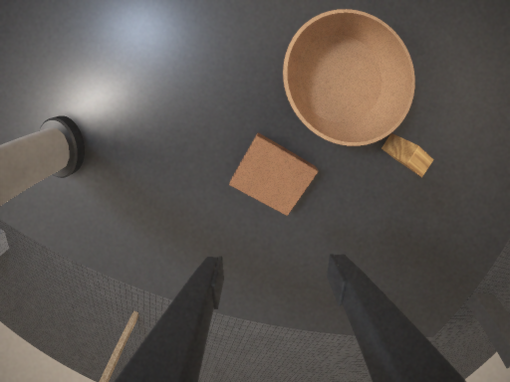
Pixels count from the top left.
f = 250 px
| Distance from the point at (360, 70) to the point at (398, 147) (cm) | 9.6 |
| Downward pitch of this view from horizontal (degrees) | 67 |
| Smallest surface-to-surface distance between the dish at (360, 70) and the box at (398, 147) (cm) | 2.4 |
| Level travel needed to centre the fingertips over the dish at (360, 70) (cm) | 13.5 |
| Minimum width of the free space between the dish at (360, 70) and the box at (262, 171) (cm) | 3.8 |
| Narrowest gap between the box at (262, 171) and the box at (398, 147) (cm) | 8.5 |
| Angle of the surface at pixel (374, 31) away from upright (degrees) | 12 |
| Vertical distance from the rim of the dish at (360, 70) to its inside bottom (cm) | 4.7 |
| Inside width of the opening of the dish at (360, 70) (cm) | 12.6 |
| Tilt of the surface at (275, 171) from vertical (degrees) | 90 |
